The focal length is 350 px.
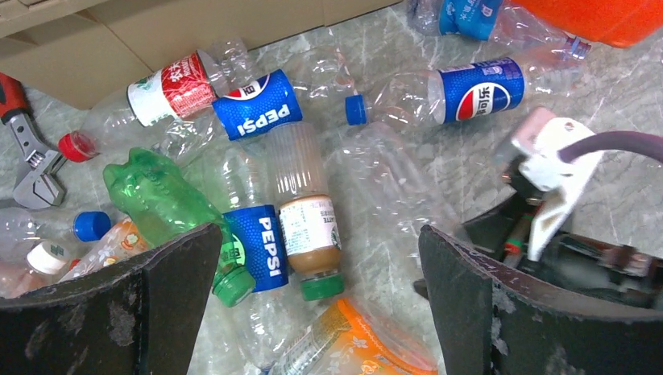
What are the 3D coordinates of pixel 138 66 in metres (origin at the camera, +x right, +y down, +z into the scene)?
(-0.201, -0.127, 0.361)

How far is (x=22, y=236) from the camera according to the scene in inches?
13.01

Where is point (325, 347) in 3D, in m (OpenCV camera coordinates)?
(-0.005, 0.125, 0.270)

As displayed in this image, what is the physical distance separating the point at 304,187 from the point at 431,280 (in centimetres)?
21.4

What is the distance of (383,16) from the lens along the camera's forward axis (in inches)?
16.46

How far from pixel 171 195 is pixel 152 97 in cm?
11.9

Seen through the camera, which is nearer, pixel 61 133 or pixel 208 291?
pixel 208 291

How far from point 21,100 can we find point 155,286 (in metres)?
0.461

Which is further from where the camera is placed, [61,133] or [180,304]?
[61,133]

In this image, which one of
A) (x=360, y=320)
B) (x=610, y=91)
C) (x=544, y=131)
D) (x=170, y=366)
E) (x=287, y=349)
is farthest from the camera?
(x=610, y=91)

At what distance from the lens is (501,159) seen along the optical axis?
19.4 cm

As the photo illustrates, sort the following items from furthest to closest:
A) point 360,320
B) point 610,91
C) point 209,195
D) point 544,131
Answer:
point 610,91, point 209,195, point 360,320, point 544,131

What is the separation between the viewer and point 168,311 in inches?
4.04

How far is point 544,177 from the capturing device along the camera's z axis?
180mm

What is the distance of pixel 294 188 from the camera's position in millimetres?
330

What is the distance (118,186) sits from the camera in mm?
290

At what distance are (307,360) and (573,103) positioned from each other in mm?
385

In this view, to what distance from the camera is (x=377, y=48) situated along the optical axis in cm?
40.9

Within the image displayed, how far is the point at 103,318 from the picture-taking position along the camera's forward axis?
74mm

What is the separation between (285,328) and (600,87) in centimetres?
43.2

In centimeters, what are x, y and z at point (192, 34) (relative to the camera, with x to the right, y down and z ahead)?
(-13.9, -15.4, 34.9)

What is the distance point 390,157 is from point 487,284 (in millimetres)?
302

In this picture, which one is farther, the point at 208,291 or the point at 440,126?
the point at 440,126
